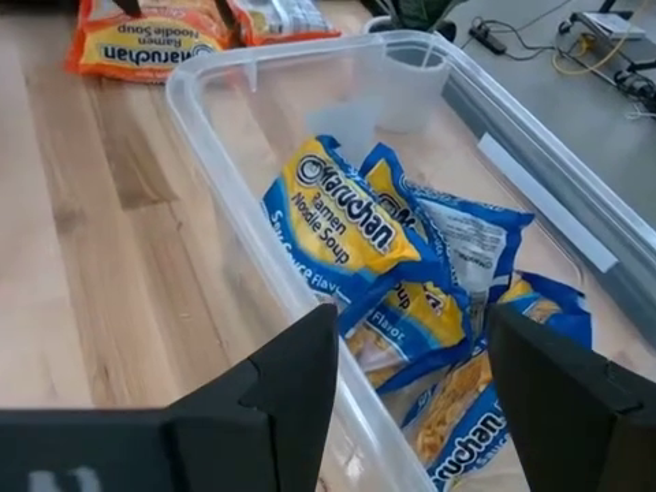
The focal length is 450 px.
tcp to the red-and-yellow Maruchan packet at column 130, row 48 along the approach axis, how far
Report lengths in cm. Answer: The red-and-yellow Maruchan packet at column 130, row 48 is 36 cm ahead.
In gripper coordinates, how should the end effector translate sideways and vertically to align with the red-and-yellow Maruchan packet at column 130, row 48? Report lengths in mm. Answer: Shift 238 mm to the left and 87 mm up.
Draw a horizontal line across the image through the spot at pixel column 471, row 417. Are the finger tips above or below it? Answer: The finger tips appear above the spot at pixel column 471, row 417 in the image.
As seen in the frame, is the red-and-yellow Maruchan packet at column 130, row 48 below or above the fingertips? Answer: In the frame, the red-and-yellow Maruchan packet at column 130, row 48 is above the fingertips.
